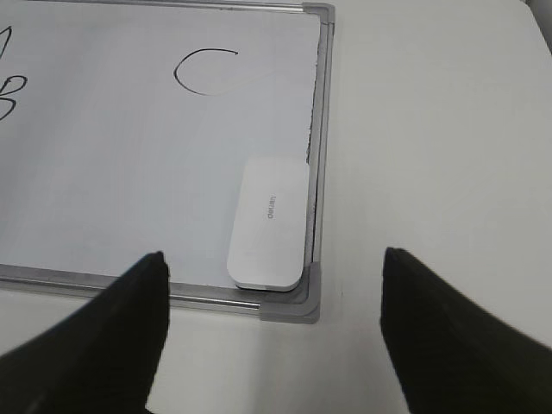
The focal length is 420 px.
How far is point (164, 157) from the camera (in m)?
0.43
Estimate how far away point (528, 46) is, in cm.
54.5
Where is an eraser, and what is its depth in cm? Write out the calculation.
Position in the image: (268, 222)
Endpoints: (234, 220), (306, 225)
Size in the image = √((306 − 234)² + (225 − 220)²) = 72 px
Physical size ≈ 6.1 cm
Depth = focal length × physical size ÷ size in the image = 420 × 6.1 ÷ 72 = 35.6 cm
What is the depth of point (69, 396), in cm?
6.4
